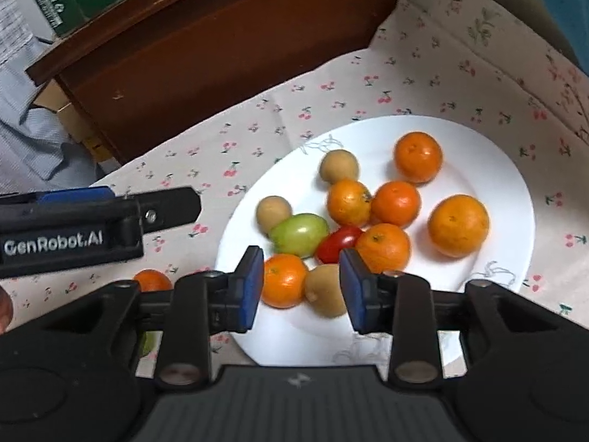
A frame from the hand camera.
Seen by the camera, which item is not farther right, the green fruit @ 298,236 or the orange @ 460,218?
the green fruit

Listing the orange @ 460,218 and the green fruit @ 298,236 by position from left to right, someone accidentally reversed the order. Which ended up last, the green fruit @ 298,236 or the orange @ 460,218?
the green fruit

